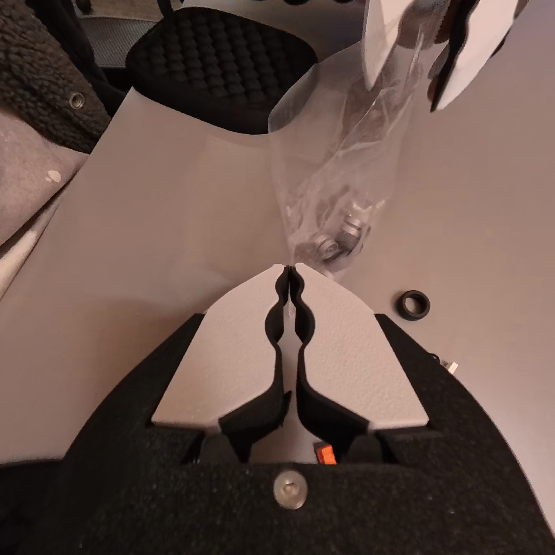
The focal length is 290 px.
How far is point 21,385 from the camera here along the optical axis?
200mm

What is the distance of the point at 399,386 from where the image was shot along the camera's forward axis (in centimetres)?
7.0

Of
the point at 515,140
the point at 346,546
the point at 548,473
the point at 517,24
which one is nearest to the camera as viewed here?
the point at 346,546

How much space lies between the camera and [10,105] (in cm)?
22.8

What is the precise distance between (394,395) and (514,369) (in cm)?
17.8

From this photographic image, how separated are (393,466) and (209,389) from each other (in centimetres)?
4.3

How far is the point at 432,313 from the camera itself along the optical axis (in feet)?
0.661

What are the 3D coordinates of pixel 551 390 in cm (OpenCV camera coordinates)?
(18.0, 7.4, 17.8)

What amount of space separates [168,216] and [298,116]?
0.154m

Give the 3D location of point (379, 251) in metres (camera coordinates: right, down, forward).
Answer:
(0.080, -0.019, 0.222)

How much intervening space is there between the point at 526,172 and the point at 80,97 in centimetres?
38.2

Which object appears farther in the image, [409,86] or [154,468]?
[409,86]

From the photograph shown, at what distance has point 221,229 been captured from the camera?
0.238 meters

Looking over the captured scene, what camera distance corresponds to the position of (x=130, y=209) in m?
0.250

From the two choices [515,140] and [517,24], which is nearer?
[515,140]

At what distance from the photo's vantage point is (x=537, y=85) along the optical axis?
279mm

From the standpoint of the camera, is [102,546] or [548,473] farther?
[548,473]

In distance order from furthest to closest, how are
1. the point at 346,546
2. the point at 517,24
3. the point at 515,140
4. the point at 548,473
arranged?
1. the point at 517,24
2. the point at 515,140
3. the point at 548,473
4. the point at 346,546

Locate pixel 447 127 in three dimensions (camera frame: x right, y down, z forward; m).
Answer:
(0.158, -0.138, 0.265)

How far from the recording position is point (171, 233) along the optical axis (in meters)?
0.240

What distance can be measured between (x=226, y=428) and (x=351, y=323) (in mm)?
47

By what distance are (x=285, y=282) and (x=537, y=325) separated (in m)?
0.198

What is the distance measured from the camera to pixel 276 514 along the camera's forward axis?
0.045 metres
